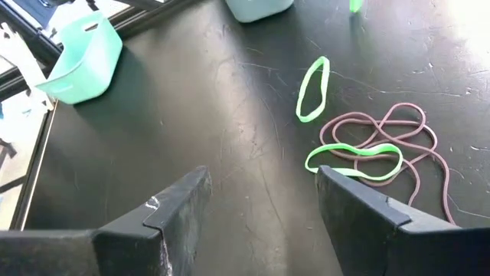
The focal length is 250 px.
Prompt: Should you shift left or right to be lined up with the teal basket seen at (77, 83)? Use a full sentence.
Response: Relative to the end effector, the teal basket seen at (77, 83) falls on the left.

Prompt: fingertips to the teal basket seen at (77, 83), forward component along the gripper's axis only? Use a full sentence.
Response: The along-axis distance from the fingertips to the teal basket seen at (77, 83) works out to 10.5 inches.

